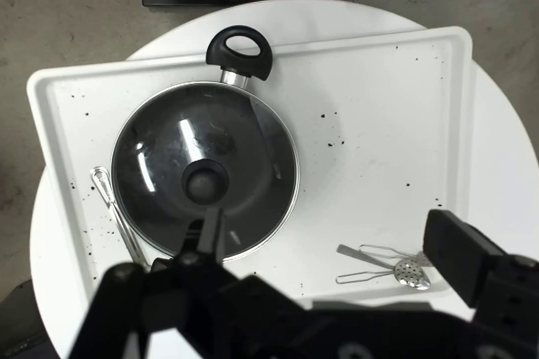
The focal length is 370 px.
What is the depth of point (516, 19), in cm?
121.9
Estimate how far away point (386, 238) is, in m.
0.64
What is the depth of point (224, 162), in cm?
52.4
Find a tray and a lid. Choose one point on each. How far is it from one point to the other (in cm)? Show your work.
Tray: at (367, 95), depth ~ 57.5 cm
Lid: at (205, 150), depth ~ 52.7 cm
Offset across the image ~ 26.3 cm
Depth offset = 57.5 - 52.7 = 4.8 cm
Distance = sqrt(offset across the image**2 + depth offset**2) = sqrt(26.3**2 + 4.8**2) = 26.7 cm
